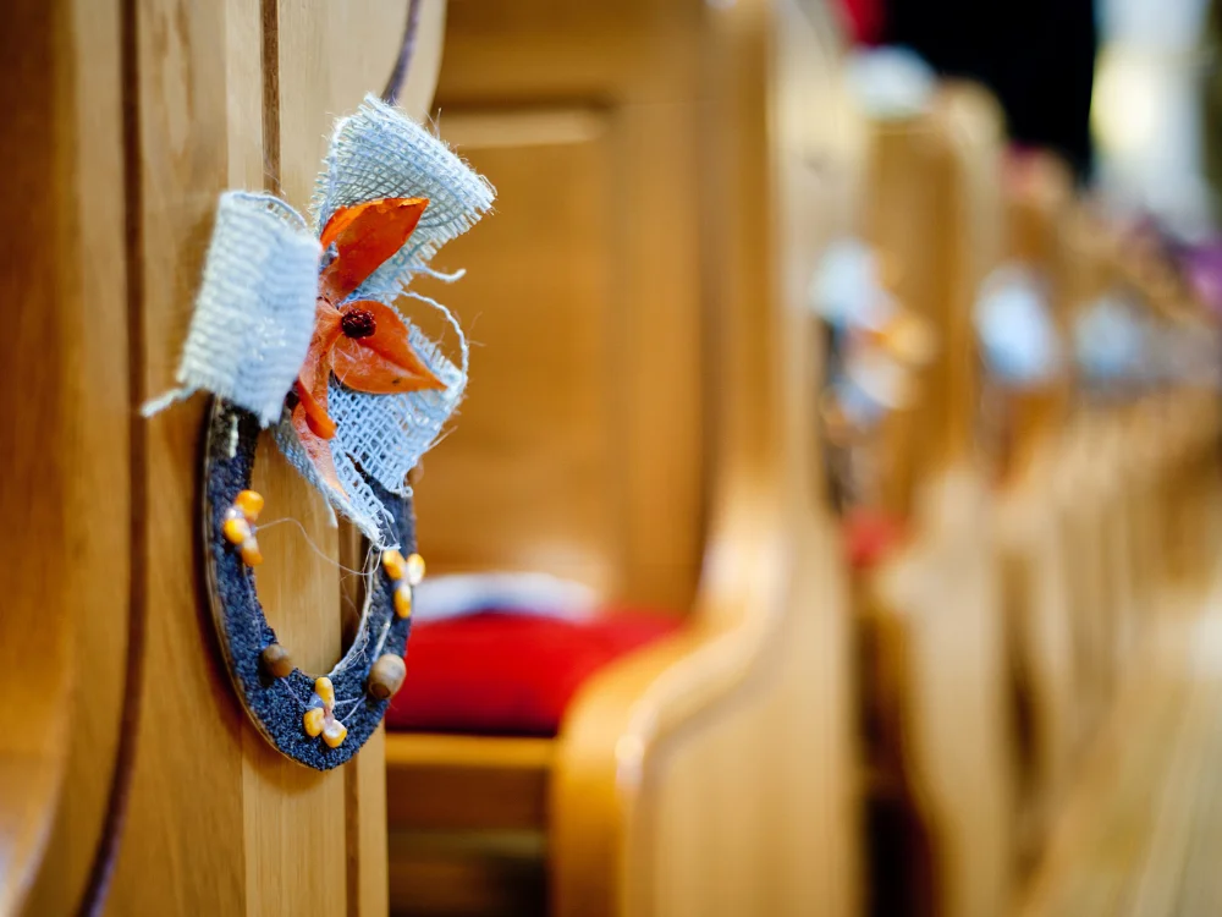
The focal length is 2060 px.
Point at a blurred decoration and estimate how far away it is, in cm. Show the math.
Location: (1017, 328)
Edges: (1005, 265), (1028, 386)
Apparent size = √((1028 - 1005)² + (386 - 265)²) = 123 px
Real size ≈ 12.6 cm
Depth = focal length × real size / apparent size = 2060 × 12.6 / 123 = 211.0 cm
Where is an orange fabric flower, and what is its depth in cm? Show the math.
Location: (356, 324)
Edges: (326, 481), (383, 199)
Apparent size = √((383 - 326)² + (481 - 199)²) = 288 px
Real size ≈ 9.3 cm
Depth = focal length × real size / apparent size = 2060 × 9.3 / 288 = 66.5 cm
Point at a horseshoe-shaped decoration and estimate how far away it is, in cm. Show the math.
Location: (328, 401)
Edges: (291, 756), (370, 102)
Apparent size = √((370 - 291)² + (756 - 102)²) = 659 px
Real size ≈ 21.1 cm
Depth = focal length × real size / apparent size = 2060 × 21.1 / 659 = 66.0 cm
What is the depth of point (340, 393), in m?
0.68
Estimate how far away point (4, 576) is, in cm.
60.2
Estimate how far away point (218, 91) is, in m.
0.63
